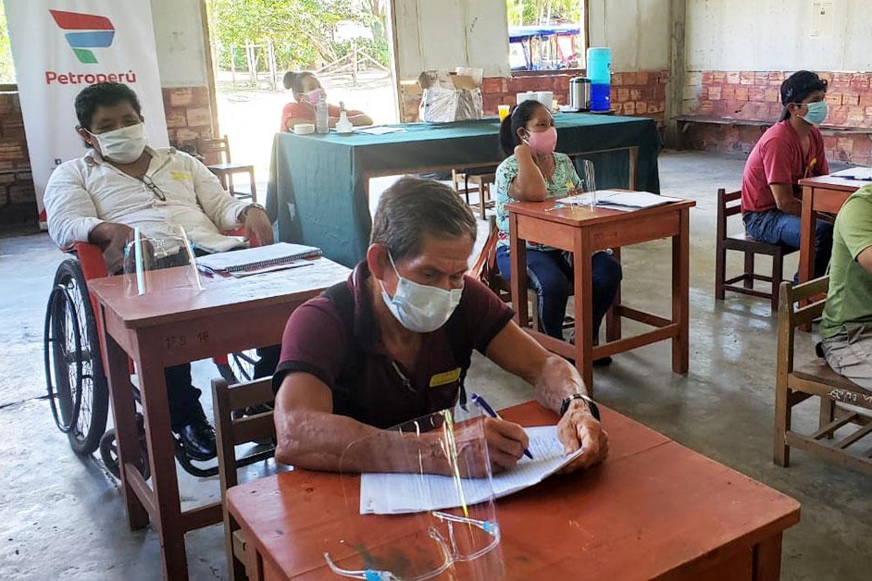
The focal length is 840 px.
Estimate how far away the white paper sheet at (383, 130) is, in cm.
525.4
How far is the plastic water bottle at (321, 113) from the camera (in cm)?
510.5
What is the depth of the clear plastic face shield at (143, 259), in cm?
230.5
